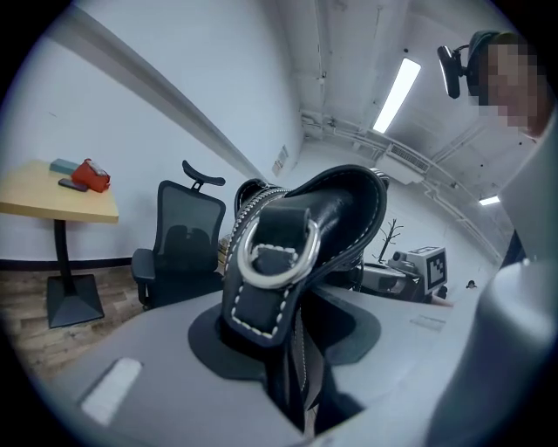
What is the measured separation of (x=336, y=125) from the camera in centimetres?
200.1

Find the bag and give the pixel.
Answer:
(288, 219)

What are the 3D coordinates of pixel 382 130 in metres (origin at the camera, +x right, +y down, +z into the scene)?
(1.503, -1.339, 1.409)

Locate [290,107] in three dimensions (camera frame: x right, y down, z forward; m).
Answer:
(0.174, -1.823, 1.718)

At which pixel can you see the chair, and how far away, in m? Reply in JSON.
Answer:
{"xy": [183, 235], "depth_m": 0.731}

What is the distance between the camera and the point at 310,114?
202.2cm

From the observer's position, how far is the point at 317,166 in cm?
281.2

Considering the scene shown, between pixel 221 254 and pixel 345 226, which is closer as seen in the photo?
pixel 345 226

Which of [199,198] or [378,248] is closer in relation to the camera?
[199,198]

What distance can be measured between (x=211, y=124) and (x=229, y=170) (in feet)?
2.147

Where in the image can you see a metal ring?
(309, 253)

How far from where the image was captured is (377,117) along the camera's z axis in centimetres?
125.1

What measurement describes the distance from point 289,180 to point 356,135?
1.686m

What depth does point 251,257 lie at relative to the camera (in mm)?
70

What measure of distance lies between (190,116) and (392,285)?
4.831ft

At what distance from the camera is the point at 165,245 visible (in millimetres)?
617

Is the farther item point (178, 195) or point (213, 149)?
point (213, 149)

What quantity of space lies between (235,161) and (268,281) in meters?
1.768

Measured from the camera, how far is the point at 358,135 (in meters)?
2.062

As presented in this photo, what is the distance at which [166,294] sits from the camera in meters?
0.472
